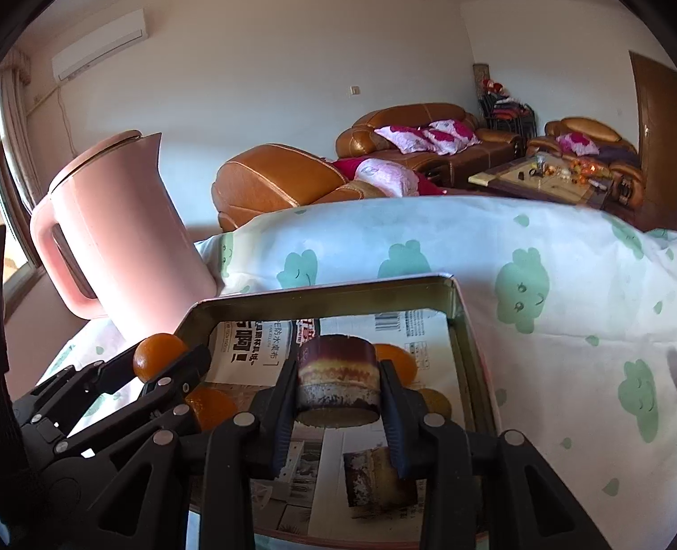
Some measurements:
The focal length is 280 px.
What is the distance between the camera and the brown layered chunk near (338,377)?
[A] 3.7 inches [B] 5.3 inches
A
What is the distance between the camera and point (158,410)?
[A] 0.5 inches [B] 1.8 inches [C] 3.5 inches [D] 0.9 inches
C
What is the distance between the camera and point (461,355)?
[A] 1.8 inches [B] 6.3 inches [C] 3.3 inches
B
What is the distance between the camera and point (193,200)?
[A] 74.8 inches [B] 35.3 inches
A
